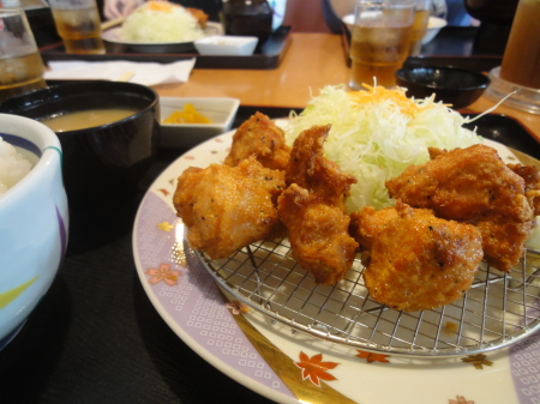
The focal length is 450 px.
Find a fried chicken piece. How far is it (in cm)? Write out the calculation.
Pixel: (473, 198)
Opposite edges: (409, 166), (528, 233)
Size in pixels = √((528 − 409)² + (233 − 166)²) = 137 px
Physical size ≈ 7.8 cm
Distance from the camera = focal length × physical size / size in pixels = 450 × 7.8 / 137 = 25.6 cm
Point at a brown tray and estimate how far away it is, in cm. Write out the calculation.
Pixel: (249, 62)
Opposite edges: (42, 55), (285, 53)
Size in pixels = √((285 − 42)² + (55 − 53)²) = 243 px
Physical size ≈ 32.5 cm
Distance from the camera = focal length × physical size / size in pixels = 450 × 32.5 / 243 = 60.2 cm
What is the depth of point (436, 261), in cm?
23.4
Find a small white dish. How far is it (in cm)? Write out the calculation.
Pixel: (427, 36)
Opposite edges: (342, 20), (445, 25)
Size in pixels = √((445 − 342)² + (25 − 20)²) = 103 px
Physical size ≈ 13.7 cm
Distance from the camera = focal length × physical size / size in pixels = 450 × 13.7 / 103 = 59.9 cm
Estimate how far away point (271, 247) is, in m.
0.292
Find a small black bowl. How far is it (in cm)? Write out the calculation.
Pixel: (443, 84)
Opposite edges: (396, 78), (485, 89)
Size in pixels = √((485 − 396)² + (89 − 78)²) = 90 px
Physical size ≈ 8.8 cm
Distance from the camera = focal length × physical size / size in pixels = 450 × 8.8 / 90 = 44.0 cm
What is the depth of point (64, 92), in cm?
34.1
